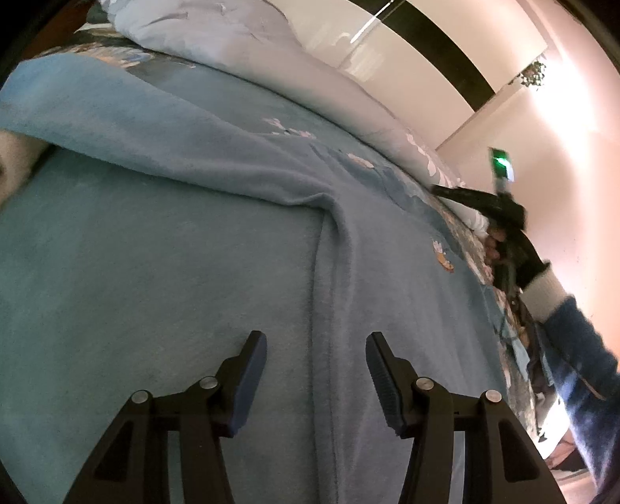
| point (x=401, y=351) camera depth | 16.6 cm. |
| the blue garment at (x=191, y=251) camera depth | 13.3 cm. |
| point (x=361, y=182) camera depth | 32.3 cm. |
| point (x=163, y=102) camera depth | 13.2 cm. |
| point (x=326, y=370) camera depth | 13.2 cm. |
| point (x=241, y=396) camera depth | 7.3 cm. |
